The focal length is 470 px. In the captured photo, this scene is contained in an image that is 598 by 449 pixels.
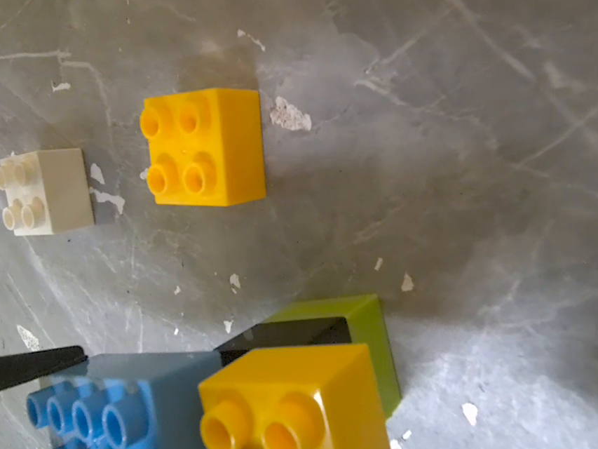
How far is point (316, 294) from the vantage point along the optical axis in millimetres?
151

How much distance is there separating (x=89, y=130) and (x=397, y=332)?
0.150 m

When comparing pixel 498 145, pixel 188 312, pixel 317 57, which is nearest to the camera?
pixel 498 145

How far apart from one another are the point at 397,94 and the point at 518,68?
0.097 feet

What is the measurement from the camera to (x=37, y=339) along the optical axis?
0.259 m

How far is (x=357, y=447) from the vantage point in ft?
0.290

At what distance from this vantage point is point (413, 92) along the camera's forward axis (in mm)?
123

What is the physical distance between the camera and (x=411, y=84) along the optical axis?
123mm

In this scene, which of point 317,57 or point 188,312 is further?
point 188,312

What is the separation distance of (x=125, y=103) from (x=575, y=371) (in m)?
0.172

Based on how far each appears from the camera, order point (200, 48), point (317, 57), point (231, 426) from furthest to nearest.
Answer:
point (200, 48), point (317, 57), point (231, 426)

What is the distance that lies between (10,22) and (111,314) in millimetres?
134

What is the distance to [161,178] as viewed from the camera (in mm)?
152

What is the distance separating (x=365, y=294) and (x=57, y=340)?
18.4 centimetres

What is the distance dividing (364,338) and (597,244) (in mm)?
60

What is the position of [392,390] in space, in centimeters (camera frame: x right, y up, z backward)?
(2.8, -4.5, -13.7)

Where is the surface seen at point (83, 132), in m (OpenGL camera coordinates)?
(-0.092, 0.037, -0.205)

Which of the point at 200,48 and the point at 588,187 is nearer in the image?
the point at 588,187

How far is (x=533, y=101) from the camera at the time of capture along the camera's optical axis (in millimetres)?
109

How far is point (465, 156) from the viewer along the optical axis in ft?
0.390

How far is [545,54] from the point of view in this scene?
0.347ft

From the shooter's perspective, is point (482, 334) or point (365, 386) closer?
point (365, 386)

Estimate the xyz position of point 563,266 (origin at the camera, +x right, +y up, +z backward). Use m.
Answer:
(0.063, -0.009, -0.110)
